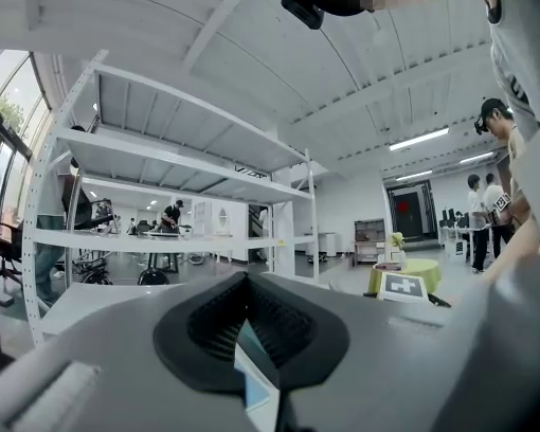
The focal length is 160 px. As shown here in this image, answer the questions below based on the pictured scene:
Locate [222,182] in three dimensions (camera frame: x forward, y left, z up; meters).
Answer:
(1.019, 0.314, 0.223)

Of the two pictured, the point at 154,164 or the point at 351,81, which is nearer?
the point at 154,164

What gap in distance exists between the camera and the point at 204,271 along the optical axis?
9.389 feet

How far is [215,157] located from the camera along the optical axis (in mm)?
1455

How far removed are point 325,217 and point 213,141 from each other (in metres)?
4.362

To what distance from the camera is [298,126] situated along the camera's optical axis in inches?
94.15

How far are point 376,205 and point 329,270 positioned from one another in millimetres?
2427

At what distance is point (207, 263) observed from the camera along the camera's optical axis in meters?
3.558

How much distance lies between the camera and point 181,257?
373.6 cm

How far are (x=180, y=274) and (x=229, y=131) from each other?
8.131ft

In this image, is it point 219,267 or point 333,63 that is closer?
point 333,63

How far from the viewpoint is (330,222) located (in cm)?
481.7

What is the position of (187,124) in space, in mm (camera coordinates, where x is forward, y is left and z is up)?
(926, 573, 651)

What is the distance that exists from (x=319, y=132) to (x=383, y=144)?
1712 mm

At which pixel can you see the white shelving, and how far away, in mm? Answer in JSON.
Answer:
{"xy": [169, 243], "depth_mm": 615}

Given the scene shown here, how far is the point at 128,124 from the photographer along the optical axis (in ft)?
2.567

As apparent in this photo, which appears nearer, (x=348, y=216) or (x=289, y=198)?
(x=289, y=198)

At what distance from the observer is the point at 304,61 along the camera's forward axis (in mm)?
1295
